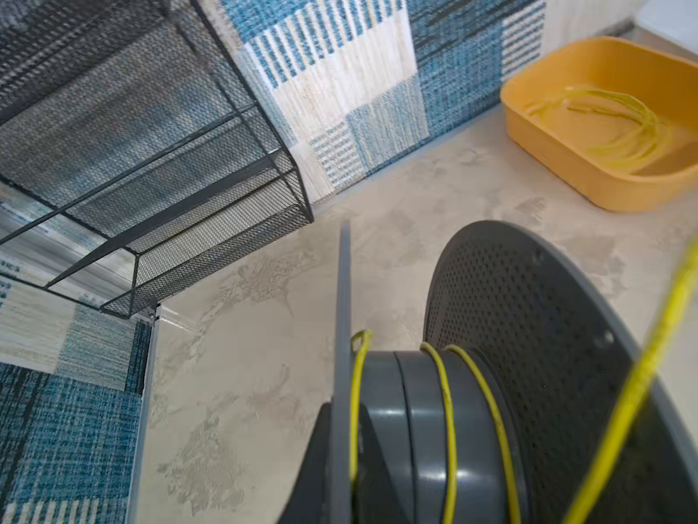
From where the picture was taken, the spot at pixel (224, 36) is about 35.2 cm away.
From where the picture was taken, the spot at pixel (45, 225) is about 43.8 cm away.
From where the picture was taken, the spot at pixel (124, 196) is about 44.6 cm away.
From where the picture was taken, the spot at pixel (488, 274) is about 12.5 cm away.
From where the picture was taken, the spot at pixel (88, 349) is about 48.0 cm away.
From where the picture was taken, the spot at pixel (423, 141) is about 53.9 cm away.
